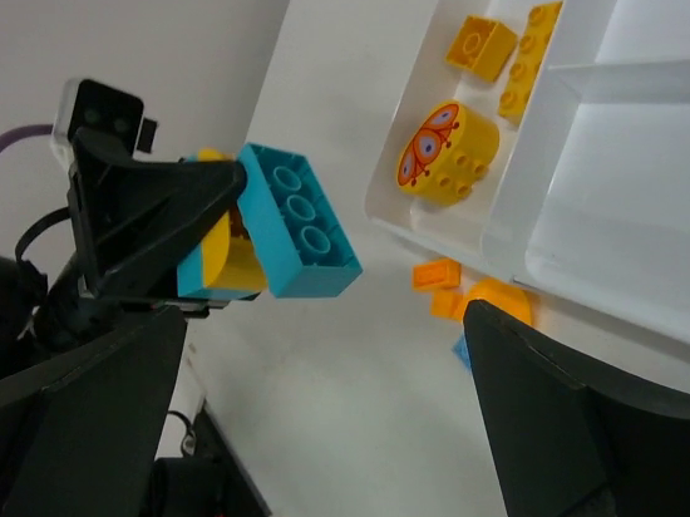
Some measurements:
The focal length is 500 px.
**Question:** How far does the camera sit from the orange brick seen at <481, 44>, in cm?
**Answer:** Estimated at 29.5 cm.

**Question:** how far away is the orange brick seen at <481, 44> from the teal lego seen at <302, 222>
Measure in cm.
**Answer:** About 18.5 cm apart.

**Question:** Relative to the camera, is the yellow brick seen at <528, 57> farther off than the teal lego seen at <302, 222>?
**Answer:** yes

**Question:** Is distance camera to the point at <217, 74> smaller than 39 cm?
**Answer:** no

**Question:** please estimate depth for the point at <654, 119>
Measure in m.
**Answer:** 0.222 m.

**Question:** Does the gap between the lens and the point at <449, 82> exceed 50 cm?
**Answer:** no

